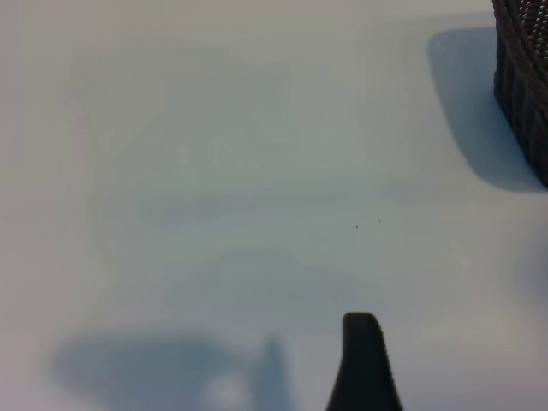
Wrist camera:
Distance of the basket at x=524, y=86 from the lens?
roughly 30.5 centimetres
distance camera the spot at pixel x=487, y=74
roughly 40.5 centimetres
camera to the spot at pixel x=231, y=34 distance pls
roughly 42.4 centimetres
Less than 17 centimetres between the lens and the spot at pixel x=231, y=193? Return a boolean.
false
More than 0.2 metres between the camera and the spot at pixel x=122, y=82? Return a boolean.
true
